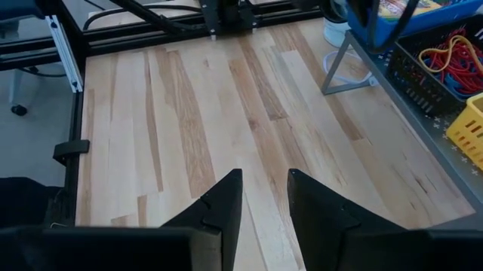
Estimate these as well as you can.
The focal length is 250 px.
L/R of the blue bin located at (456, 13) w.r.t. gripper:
right
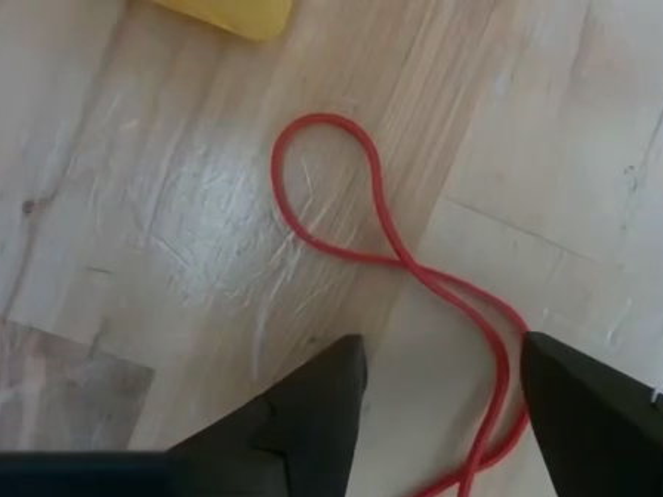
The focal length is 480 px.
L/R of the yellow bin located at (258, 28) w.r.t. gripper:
left
